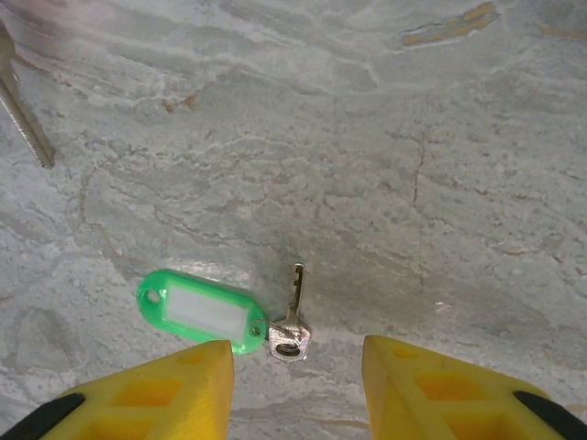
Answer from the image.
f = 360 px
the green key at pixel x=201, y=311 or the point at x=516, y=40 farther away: the green key at pixel x=201, y=311
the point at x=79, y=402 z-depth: 6.3 centimetres
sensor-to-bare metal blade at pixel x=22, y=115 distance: 12.3 centimetres
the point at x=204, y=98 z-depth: 11.1 centimetres
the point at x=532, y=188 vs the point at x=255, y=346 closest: the point at x=532, y=188
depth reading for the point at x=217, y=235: 12.0 centimetres
